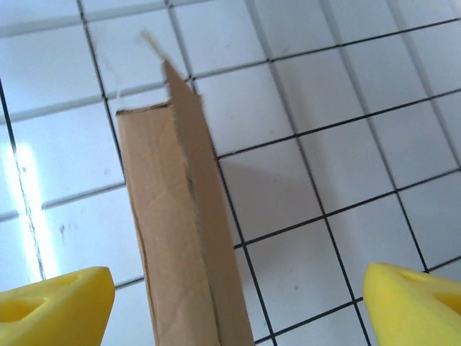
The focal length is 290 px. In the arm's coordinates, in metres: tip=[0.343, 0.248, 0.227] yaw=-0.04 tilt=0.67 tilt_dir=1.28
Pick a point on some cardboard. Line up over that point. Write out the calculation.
Cardboard: pixel (191, 272)
Going straight down, the gripper lands at: (196, 246)
Error right in the image ≈ -0.012 m
Error up in the image ≈ -0.004 m
Image right, in the arm's axes = (cos(yaw), sin(yaw)) = (cos(-0.04), sin(-0.04)) = (0.999, -0.040)
Image up, in the arm's axes = (-sin(yaw), cos(yaw)) = (0.040, 0.999)
Move = error right × image right + error up × image up = -0.012 × (0.999, -0.040) + (-0.004) × (0.040, 0.999) = (-0.012, -0.004) m
Target = tip + move = (0.343, 0.248) + (-0.012, -0.004) = (0.331, 0.244) m
Length of the move = √((-0.012)² + (-0.004)²) = 0.013 m
Lined up before the move (within 0.02 m)? 0.013 < 0.02, so yes
